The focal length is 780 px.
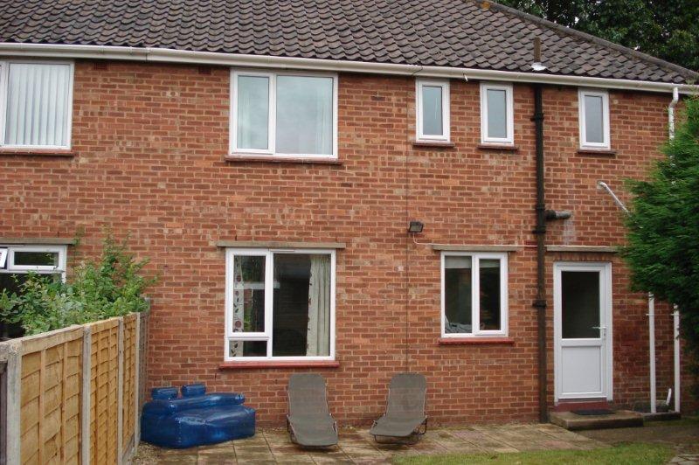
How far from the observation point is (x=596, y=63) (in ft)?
42.7

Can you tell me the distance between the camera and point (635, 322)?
12.7m

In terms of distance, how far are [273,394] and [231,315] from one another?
1.30 m

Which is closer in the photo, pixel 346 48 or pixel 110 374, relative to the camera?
pixel 110 374

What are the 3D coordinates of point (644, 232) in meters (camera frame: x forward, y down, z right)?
(10.87, -0.01, 4.13)

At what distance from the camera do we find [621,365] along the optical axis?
12562 mm

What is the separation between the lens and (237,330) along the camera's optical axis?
11469 millimetres

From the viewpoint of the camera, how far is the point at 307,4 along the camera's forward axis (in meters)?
13.9

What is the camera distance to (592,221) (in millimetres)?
12641

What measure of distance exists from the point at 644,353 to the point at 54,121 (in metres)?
9.92

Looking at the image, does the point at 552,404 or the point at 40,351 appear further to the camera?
the point at 552,404

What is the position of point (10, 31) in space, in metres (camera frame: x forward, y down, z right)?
(11.50, -2.99, -5.02)

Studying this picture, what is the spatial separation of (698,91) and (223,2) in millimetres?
7995

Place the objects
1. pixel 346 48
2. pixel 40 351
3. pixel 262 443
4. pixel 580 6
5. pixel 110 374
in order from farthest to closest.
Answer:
pixel 580 6 > pixel 346 48 > pixel 262 443 > pixel 110 374 > pixel 40 351

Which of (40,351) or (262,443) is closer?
(40,351)

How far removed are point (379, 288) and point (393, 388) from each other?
1.51 m

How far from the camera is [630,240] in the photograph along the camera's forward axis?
11.2m

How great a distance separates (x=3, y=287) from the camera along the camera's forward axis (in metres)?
11.0

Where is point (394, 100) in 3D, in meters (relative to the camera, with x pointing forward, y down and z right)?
(12.13, -2.06, 0.70)

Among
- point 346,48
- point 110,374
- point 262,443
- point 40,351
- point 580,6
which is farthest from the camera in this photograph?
point 580,6

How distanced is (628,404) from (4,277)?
32.0ft

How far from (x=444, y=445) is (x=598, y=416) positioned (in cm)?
283

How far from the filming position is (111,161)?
37.3 feet
